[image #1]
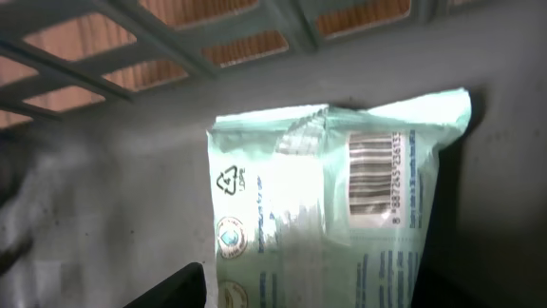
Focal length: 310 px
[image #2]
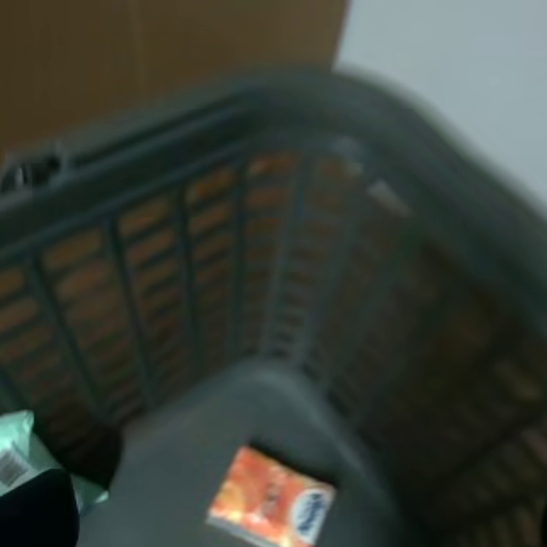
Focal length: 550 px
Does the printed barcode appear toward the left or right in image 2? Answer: left
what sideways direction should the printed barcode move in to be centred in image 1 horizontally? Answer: left
